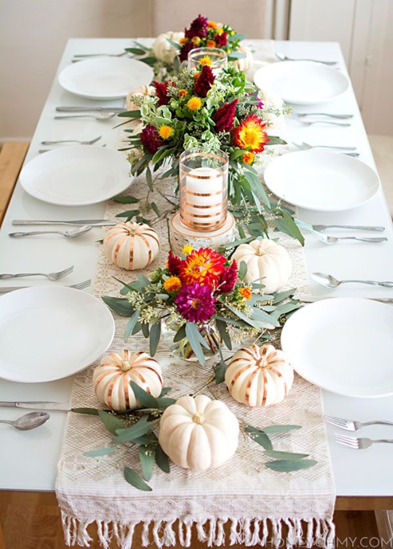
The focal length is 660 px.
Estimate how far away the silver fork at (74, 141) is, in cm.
176.6
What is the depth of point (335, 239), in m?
1.389
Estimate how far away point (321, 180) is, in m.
1.576
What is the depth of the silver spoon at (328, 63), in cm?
220.5
